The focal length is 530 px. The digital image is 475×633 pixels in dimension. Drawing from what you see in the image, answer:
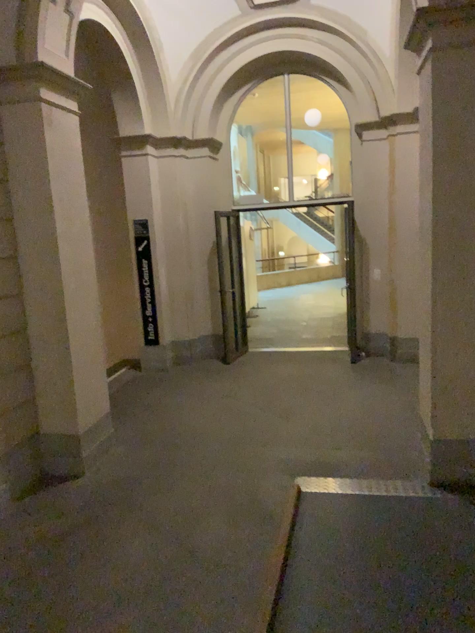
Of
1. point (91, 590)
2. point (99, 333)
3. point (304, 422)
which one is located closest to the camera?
point (91, 590)

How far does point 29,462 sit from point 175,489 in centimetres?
114

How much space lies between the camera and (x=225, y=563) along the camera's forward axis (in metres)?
3.00

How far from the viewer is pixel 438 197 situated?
11.2ft

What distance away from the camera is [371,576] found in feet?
8.66

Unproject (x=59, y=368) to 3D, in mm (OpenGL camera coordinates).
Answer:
(-1409, -423, -4156)

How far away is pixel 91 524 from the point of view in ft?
11.4

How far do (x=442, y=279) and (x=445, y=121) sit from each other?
1.00 meters

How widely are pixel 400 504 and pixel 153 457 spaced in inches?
80.7

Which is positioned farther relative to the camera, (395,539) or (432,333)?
(432,333)

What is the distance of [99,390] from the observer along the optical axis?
15.2ft

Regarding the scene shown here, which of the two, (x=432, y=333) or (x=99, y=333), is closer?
(x=432, y=333)

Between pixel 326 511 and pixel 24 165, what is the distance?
3.27 meters

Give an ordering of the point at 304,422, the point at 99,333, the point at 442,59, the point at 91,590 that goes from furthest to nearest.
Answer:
1. the point at 304,422
2. the point at 99,333
3. the point at 442,59
4. the point at 91,590

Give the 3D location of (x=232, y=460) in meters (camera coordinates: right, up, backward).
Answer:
(-0.05, -1.19, -4.32)

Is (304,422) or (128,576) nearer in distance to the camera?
(128,576)

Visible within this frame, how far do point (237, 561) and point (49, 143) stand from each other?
318 cm

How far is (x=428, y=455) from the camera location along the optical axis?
3820 mm

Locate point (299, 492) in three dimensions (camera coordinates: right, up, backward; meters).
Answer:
(0.39, -1.12, -3.34)

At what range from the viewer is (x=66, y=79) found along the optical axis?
13.1ft

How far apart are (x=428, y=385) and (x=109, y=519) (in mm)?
2358

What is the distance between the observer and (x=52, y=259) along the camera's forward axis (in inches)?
159

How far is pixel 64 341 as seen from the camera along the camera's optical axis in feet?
13.5
